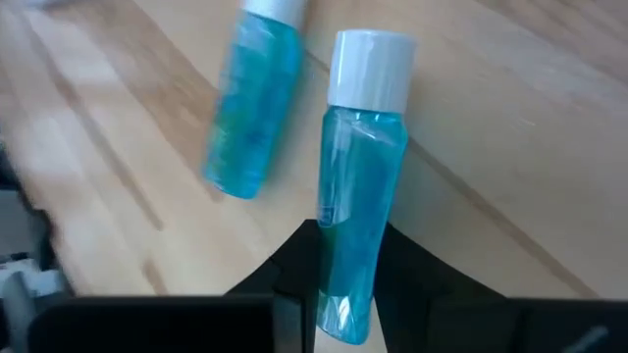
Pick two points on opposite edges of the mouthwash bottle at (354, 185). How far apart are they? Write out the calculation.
True size ≈ 2.1 cm
Edges: (319, 183), (395, 189)
Apparent size = √((395 - 319)² + (189 - 183)²) = 76 px
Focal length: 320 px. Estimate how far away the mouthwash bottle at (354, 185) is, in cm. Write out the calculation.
Distance from the camera = focal length × true size / apparent size = 320 × 2.1 / 76 = 8.8 cm
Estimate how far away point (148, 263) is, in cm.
20.5
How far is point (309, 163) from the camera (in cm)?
13.1
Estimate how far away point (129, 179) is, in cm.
20.9
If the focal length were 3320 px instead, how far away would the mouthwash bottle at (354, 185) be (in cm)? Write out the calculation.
Distance from the camera = focal length × true size / apparent size = 3320 × 2.1 / 76 = 91.7 cm
